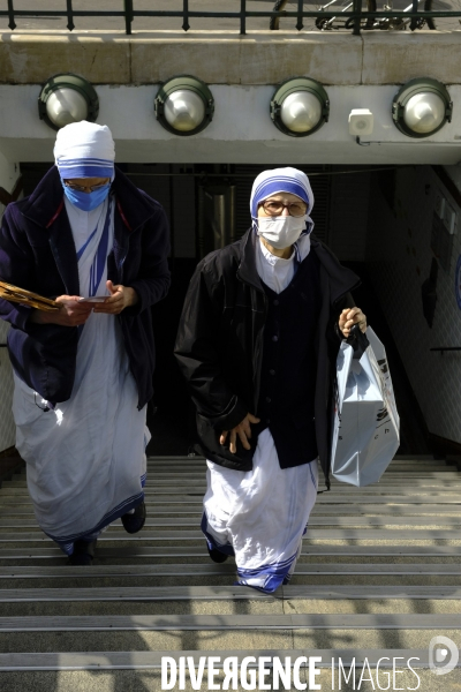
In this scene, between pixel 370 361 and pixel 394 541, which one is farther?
pixel 394 541

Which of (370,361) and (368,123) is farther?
(368,123)

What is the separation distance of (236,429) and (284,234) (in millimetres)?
784

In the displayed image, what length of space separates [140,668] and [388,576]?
1468mm

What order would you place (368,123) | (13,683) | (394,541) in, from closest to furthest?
(13,683) → (394,541) → (368,123)

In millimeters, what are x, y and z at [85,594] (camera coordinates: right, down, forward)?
(-571, 980, 3301)

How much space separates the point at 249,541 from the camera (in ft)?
11.5

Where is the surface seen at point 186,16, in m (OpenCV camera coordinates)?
(-0.30, -2.25, 5.72)

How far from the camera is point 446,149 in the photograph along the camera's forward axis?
6.30m

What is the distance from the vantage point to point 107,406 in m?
3.57

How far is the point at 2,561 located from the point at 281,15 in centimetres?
412

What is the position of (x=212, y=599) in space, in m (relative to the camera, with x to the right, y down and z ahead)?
(-0.07, 0.99, 3.27)

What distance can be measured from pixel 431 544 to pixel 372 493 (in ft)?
4.97

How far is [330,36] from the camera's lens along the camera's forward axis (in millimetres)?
5809

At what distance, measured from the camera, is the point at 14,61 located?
18.8ft

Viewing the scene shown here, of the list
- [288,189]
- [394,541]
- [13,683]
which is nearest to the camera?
[13,683]

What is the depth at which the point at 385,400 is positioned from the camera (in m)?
3.21

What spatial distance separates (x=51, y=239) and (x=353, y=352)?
1.27m

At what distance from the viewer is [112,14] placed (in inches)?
227

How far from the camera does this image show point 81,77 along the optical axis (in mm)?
5684

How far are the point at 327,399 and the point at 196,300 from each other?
2.15ft

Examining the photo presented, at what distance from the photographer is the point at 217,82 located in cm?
579
